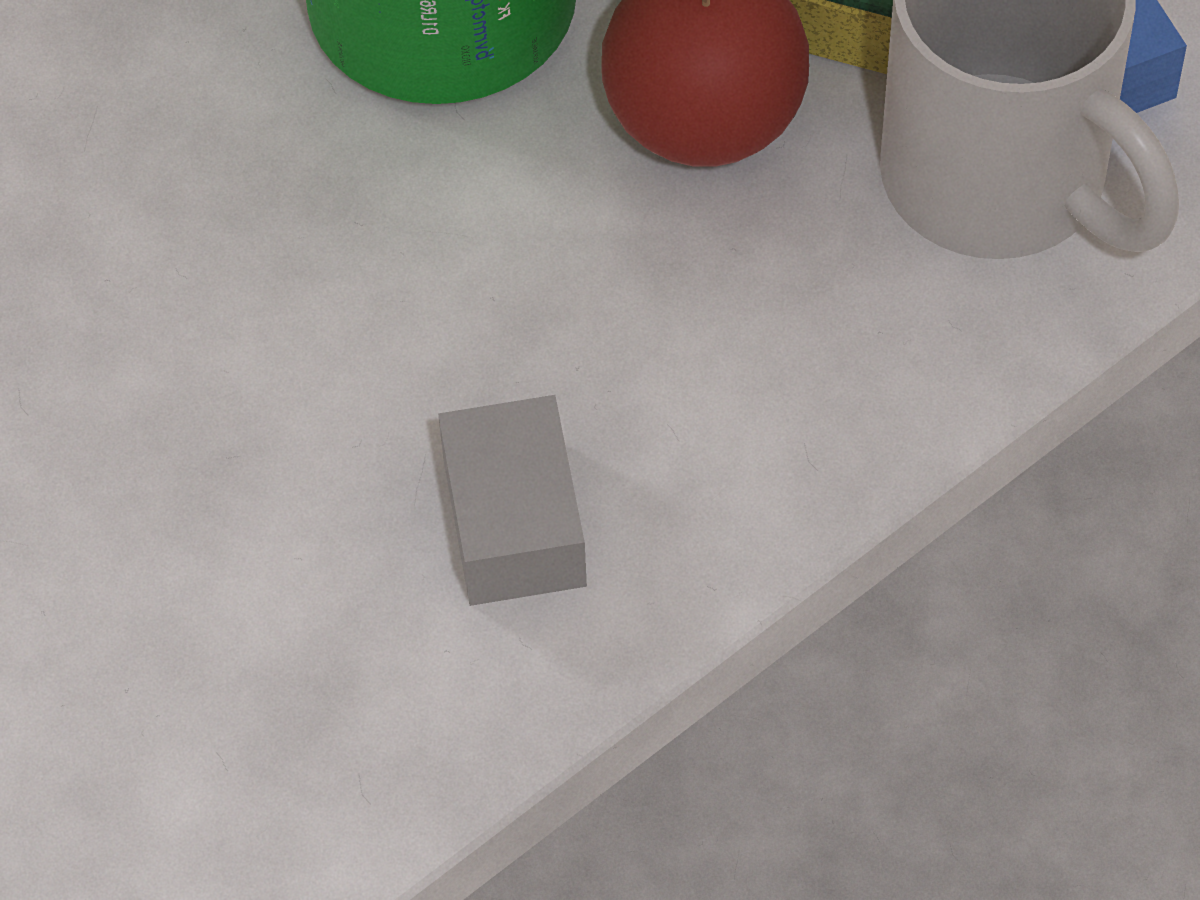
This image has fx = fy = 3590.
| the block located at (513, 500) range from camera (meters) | 1.04 |
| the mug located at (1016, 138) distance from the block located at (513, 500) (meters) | 0.18 |
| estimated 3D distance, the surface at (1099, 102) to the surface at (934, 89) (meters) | 0.05 |
